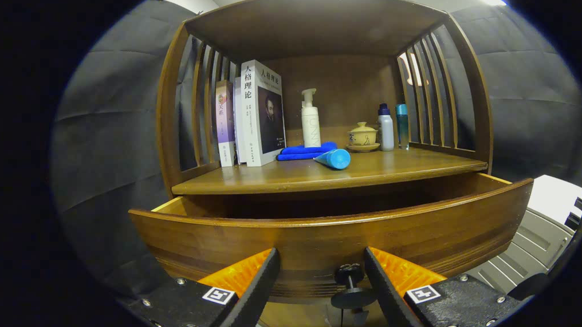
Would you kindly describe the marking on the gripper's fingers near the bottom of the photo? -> Each side of the gripper carries a square black-and-white coded marker.
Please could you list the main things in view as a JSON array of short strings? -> ["books", "white pump bottle", "blue tube", "lidded pot", "bottle with dark cap", "teal bottle", "wooden shelf", "open drawer", "gripper"]
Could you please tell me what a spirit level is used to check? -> Whether a surface is level or plumb
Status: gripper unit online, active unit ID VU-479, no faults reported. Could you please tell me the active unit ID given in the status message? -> The active unit ID is VU-479.
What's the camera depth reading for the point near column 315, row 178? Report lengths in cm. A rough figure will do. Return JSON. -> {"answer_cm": 24}
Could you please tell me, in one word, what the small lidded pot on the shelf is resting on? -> Saucer
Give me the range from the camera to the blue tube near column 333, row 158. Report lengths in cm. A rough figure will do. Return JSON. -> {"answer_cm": 28}
